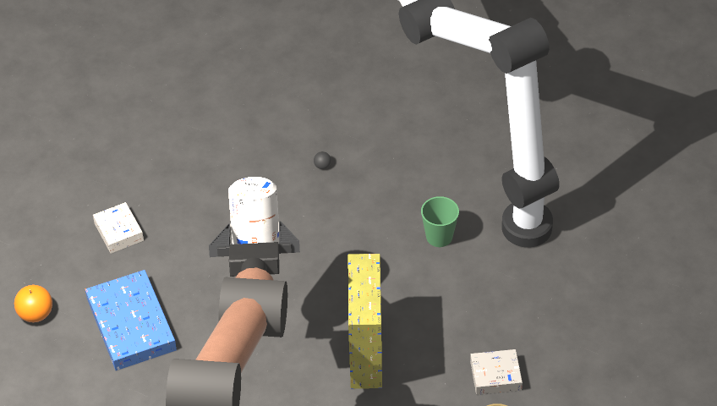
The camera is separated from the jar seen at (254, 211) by 3.38 m.
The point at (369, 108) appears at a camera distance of 4.04 m.
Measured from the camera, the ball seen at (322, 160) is 3.90 m away.
